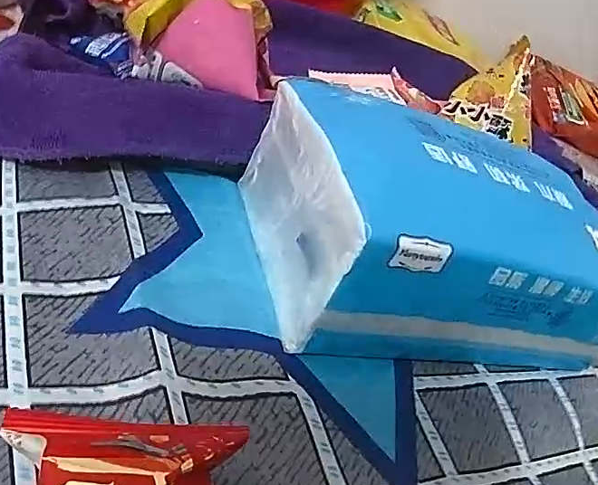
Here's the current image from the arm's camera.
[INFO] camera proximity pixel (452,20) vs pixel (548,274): pixel (548,274)
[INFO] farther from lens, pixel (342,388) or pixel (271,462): pixel (342,388)
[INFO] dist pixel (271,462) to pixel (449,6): 21.5 in
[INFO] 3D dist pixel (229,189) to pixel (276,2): 8.8 in
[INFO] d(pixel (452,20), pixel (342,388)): 20.2 in
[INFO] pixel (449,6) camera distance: 21.6 in
